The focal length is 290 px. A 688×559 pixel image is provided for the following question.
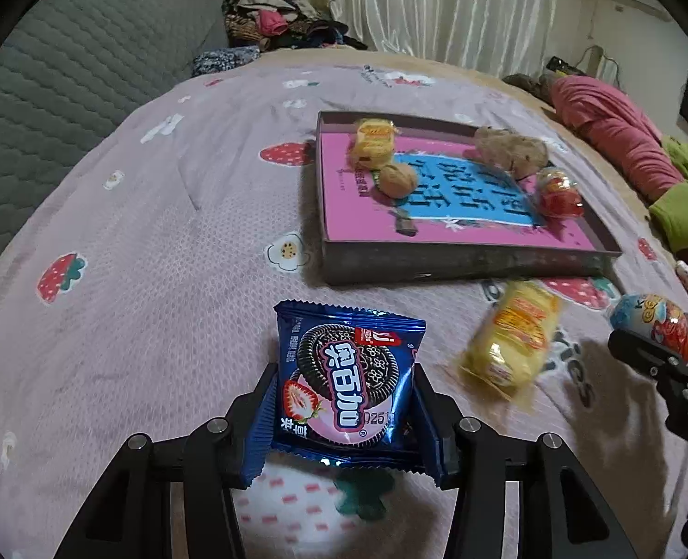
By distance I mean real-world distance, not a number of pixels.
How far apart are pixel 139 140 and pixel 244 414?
44.5cm

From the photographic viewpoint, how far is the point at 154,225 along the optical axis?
0.198 meters

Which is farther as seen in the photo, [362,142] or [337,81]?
[337,81]

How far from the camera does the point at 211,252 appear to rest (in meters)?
0.184

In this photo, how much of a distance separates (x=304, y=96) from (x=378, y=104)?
122 mm

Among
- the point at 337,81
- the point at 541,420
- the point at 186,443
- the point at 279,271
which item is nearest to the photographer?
the point at 186,443

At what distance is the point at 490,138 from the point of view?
271mm

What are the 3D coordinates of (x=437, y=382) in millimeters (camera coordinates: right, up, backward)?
(50, -55, -140)

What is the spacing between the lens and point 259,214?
214mm

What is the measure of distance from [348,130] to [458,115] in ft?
0.749

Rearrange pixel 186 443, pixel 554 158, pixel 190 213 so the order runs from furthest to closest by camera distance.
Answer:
pixel 554 158
pixel 190 213
pixel 186 443

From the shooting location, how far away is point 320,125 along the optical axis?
0.296m

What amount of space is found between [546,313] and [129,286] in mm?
273

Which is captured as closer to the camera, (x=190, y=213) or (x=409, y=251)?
(x=409, y=251)

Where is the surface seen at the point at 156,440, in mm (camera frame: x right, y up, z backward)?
(-93, -77, -101)

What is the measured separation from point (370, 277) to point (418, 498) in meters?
0.132

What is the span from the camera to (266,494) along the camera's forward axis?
0.094 meters

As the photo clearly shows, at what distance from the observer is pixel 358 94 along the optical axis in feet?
1.377

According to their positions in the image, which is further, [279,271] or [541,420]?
[279,271]

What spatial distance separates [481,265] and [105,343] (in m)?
0.256

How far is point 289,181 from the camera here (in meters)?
0.247

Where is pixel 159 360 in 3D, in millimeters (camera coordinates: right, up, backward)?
(-102, -43, -129)

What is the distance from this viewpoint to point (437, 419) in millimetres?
79
